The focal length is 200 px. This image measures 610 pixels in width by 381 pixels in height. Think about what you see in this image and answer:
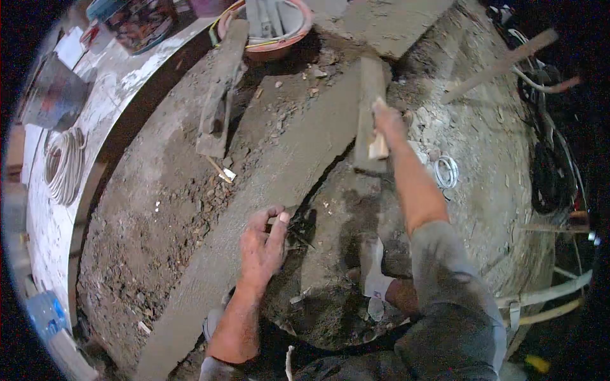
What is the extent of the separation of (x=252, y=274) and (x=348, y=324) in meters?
0.585

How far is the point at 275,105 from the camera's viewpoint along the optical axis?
610 mm

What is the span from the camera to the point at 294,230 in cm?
60.7

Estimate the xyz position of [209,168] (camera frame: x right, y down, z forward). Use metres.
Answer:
(-0.305, -0.086, 0.570)

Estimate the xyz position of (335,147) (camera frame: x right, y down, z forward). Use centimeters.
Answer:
(9.6, -14.8, 59.8)

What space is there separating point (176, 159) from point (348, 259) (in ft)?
2.217

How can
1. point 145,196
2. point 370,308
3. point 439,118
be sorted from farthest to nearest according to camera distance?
1. point 439,118
2. point 370,308
3. point 145,196

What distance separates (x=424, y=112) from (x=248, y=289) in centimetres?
85.4

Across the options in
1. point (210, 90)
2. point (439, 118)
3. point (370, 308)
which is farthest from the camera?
point (439, 118)

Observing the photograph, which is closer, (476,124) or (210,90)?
(210,90)

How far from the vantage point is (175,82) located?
54.4cm

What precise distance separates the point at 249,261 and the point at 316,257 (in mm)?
376

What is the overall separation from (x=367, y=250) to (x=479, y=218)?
800 mm

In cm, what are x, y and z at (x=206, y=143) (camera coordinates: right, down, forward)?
(-31.7, -16.6, 56.0)

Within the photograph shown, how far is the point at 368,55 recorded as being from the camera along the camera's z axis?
0.521 metres

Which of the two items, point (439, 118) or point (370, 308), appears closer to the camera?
point (370, 308)

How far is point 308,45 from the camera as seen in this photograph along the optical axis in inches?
24.15

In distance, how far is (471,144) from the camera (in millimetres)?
758

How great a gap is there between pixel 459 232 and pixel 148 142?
1399mm

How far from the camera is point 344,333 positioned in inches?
24.45

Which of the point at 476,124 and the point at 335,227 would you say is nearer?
the point at 335,227

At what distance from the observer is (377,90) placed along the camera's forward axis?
1.661ft

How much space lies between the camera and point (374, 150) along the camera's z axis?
478 mm
